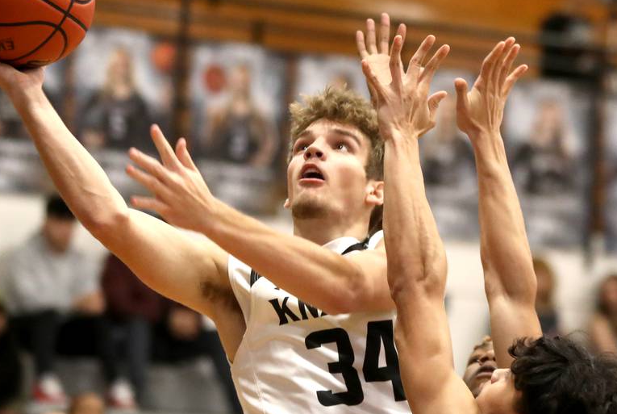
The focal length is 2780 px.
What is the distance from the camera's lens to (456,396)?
5.98 metres

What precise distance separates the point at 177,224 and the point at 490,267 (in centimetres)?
135

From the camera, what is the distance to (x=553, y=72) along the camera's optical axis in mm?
20222

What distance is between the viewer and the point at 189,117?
18426mm

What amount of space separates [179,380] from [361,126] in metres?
10.9

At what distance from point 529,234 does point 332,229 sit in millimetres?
12390

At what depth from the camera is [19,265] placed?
16.9m

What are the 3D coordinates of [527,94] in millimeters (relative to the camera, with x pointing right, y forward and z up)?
(1526, 19378, 780)

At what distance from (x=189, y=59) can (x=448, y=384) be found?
12.8m

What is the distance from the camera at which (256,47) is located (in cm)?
1875

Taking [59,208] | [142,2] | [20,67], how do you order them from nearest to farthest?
[20,67] → [59,208] → [142,2]

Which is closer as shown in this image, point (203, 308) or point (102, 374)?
point (203, 308)

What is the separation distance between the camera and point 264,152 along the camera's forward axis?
730 inches

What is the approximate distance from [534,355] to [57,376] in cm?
1114

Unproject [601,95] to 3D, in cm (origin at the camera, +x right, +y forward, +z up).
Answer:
(207, 1968, 79)

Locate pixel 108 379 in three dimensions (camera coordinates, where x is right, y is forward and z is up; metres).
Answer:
(-1.21, 16.80, -1.04)

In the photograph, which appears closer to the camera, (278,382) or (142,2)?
(278,382)

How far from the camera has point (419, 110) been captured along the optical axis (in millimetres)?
6328

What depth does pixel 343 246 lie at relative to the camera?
6.92 meters

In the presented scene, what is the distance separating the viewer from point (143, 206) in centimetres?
559

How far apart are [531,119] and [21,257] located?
4273mm

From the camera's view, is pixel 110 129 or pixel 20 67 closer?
pixel 20 67

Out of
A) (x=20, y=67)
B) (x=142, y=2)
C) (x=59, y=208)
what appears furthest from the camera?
(x=142, y=2)
